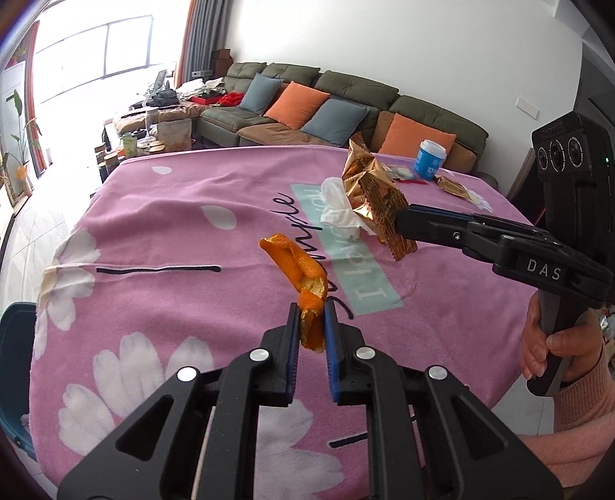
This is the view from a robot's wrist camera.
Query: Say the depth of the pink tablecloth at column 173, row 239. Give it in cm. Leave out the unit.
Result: 19.1
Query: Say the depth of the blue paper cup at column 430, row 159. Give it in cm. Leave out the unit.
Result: 40.6
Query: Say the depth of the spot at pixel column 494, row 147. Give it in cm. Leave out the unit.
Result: 113.2
